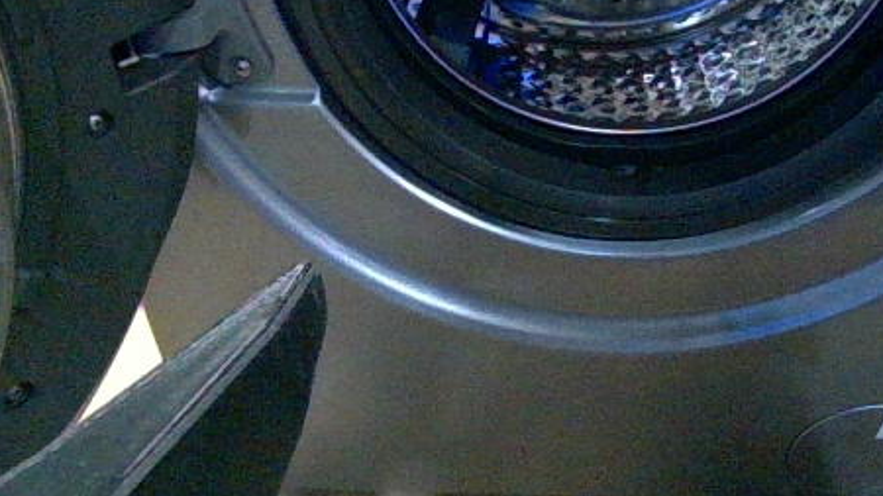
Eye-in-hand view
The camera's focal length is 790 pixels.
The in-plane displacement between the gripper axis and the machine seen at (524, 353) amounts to 35 millimeters to the left and 315 millimeters down.
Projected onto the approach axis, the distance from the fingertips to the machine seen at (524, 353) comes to 308 millimeters.
